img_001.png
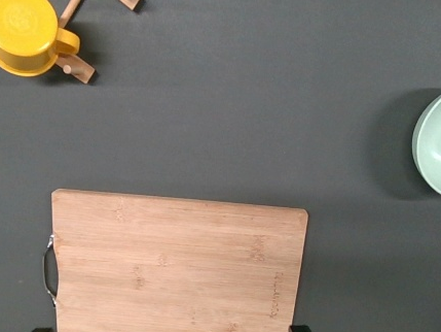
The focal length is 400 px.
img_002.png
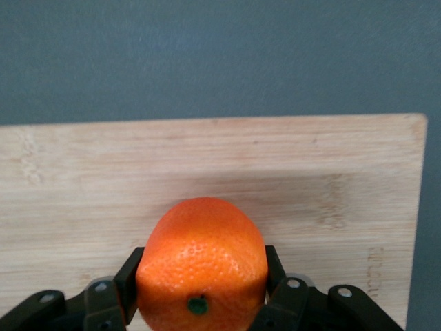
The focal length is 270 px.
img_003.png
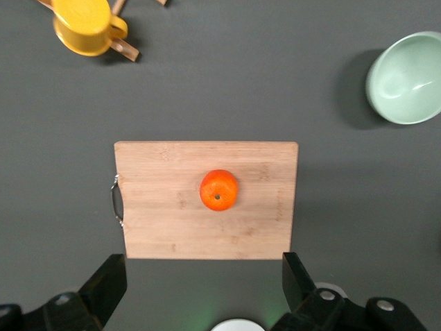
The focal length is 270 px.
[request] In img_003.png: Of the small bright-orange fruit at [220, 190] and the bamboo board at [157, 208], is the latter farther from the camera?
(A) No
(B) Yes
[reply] B
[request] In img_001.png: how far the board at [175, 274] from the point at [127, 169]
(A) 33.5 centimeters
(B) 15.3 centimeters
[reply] B
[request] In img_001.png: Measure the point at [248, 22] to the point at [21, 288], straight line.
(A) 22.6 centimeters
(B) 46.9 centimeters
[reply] B
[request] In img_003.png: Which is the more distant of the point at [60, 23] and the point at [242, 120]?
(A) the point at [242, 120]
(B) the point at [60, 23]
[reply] A
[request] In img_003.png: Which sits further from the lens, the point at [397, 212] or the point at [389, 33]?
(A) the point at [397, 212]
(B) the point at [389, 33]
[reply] A
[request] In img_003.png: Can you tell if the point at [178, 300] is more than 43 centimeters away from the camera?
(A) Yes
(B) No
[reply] A
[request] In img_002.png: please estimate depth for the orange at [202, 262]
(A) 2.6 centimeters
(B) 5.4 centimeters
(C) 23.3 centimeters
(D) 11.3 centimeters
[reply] D
